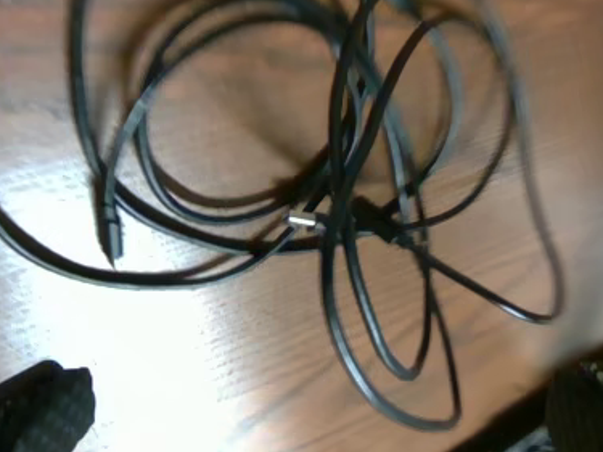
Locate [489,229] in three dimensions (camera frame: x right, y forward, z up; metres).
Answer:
(0.126, 0.345, -0.002)

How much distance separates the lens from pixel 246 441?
12.53 inches

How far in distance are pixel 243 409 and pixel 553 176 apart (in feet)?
0.842

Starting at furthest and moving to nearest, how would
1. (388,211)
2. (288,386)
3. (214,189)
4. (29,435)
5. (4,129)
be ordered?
(288,386) > (388,211) > (214,189) > (4,129) > (29,435)

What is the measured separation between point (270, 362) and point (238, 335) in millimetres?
34

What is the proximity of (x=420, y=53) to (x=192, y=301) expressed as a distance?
159mm

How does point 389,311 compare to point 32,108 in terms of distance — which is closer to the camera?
point 32,108

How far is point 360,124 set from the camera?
24.1 centimetres

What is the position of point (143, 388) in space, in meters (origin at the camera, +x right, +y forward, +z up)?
(-0.075, 0.257, -0.078)

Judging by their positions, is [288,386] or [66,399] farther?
[288,386]

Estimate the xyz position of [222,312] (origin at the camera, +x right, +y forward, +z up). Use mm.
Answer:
(-38, 260, -42)

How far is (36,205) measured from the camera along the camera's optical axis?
19.0 centimetres

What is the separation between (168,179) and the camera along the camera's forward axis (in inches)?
8.33

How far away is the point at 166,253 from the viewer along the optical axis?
0.744 ft

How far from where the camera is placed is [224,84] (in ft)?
0.668

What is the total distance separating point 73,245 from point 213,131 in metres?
0.069

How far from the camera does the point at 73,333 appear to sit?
0.731 ft

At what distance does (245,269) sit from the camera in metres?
0.245

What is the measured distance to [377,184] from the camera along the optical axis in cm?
27.1

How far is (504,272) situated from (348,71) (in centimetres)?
23.0

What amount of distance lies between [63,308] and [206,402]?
10.3cm

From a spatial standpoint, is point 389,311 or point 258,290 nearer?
point 258,290

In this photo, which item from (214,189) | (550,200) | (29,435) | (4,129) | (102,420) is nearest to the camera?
(29,435)
